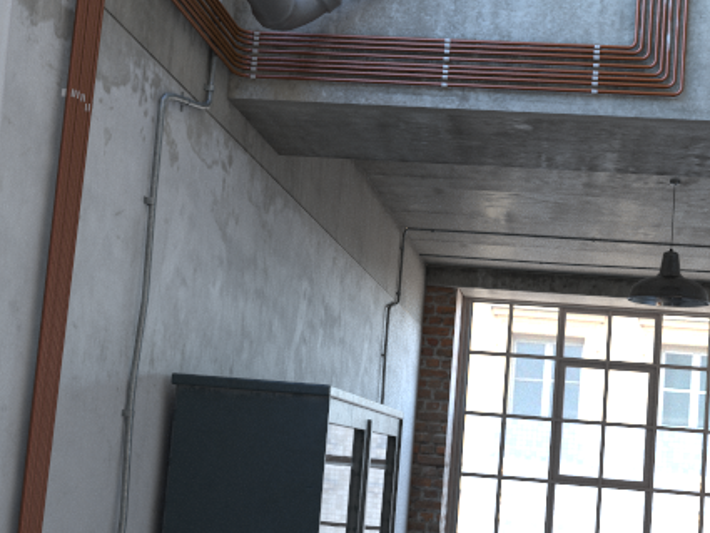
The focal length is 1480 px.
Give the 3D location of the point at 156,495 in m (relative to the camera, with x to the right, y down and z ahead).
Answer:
(-0.70, 0.81, 5.24)

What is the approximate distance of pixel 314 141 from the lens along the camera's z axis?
657cm

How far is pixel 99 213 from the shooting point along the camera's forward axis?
4420mm

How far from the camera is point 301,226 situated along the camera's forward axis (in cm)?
763

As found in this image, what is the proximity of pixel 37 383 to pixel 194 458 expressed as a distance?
53.4 inches

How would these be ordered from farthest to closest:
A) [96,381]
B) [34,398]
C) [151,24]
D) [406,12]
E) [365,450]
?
[365,450] → [406,12] → [151,24] → [96,381] → [34,398]

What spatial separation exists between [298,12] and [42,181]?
1914mm

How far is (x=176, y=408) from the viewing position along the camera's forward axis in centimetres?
522

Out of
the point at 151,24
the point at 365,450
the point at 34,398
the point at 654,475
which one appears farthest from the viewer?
the point at 654,475

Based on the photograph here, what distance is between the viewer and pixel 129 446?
477 centimetres

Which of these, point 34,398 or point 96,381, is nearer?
point 34,398

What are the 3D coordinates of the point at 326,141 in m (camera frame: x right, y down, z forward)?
(-0.13, -0.55, 6.55)

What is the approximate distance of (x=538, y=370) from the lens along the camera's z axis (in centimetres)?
1463

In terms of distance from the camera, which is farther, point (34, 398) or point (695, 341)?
point (695, 341)

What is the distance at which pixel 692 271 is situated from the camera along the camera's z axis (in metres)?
13.0

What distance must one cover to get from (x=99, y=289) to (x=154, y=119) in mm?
728

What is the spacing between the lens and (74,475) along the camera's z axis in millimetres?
4345

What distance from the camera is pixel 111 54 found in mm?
4430

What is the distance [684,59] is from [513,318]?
30.2 feet

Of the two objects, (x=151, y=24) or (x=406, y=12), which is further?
(x=406, y=12)

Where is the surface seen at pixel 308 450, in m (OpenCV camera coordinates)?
(-0.16, 0.63, 5.11)

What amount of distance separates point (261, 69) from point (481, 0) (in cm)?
91

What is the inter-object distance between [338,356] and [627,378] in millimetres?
6082
